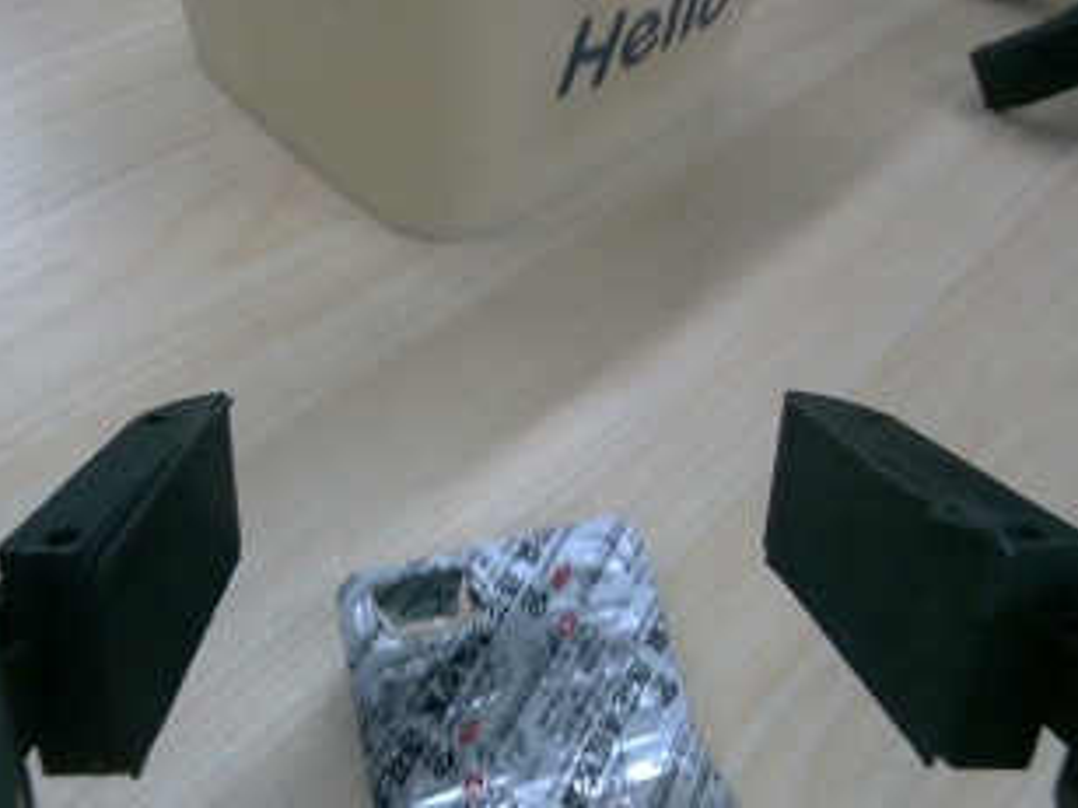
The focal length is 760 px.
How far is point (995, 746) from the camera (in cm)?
6.9
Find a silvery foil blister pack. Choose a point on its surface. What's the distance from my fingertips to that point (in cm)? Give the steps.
Where the fingertips would meet: at (517, 432), depth ≈ 11.2 cm
Silvery foil blister pack: at (523, 708), depth ≈ 12.9 cm
Forward = object depth − fingertip depth = 12.9 − 11.2 = 1.7 cm
Right of the fingertips ≈ 0.3 cm
Down from the fingertips ≈ 4.8 cm
Total distance = √(forward² + right² + down²) = √(1.7² + 0.3² + 4.8²) = 5.1 cm
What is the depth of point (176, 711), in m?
0.136
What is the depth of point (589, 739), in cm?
12.9
